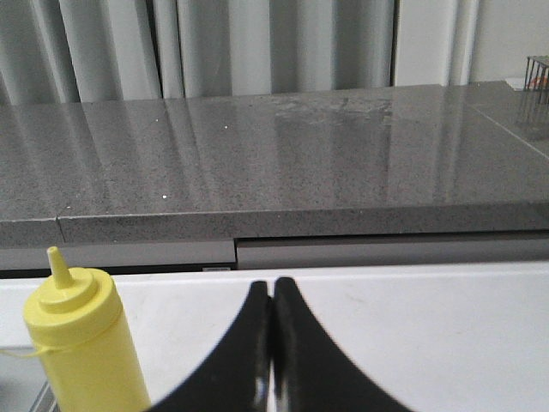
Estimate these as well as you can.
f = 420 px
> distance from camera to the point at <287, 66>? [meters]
1.09
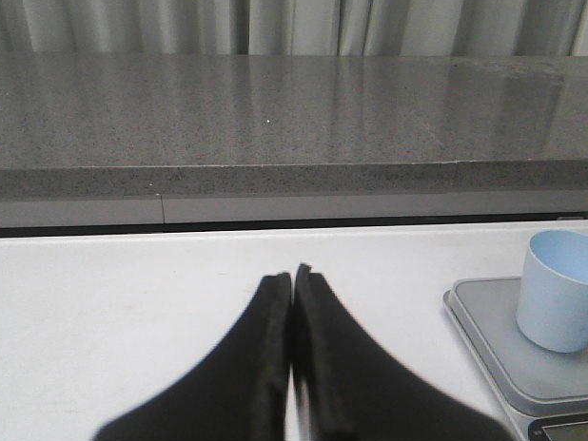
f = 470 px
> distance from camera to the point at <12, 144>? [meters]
0.60
